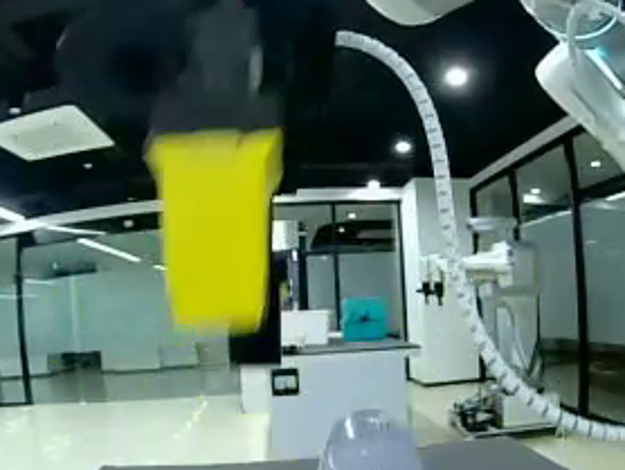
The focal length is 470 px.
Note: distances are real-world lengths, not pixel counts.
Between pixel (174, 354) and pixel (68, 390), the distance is 1.36 m.
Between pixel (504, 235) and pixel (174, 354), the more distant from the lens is pixel (174, 354).
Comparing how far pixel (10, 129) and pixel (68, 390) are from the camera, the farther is pixel (68, 390).
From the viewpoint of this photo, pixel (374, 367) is 2.52 m away.
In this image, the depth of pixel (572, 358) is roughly 3.27 m.
